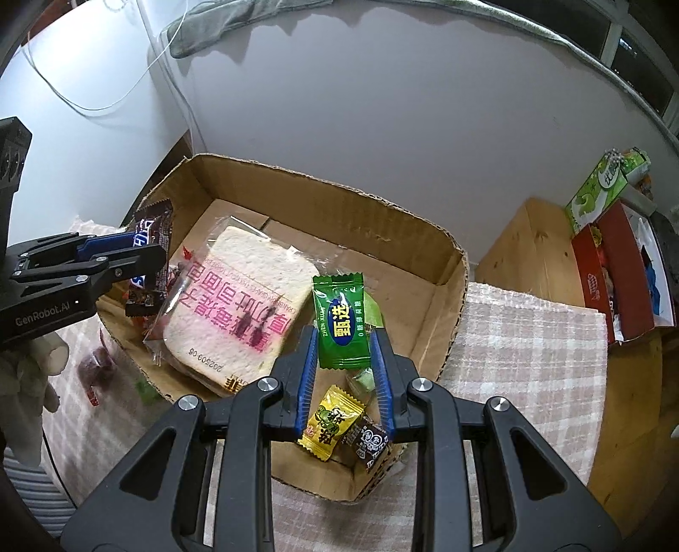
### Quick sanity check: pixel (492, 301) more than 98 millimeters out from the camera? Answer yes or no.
yes

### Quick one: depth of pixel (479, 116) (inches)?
Depth: 16.4 inches.

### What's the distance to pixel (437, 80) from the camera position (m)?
Estimated at 0.376 meters.

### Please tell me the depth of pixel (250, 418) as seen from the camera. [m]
0.061 meters from the camera.

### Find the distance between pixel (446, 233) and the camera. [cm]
Maybe 15.3 centimeters.

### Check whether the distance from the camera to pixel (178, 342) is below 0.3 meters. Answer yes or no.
yes

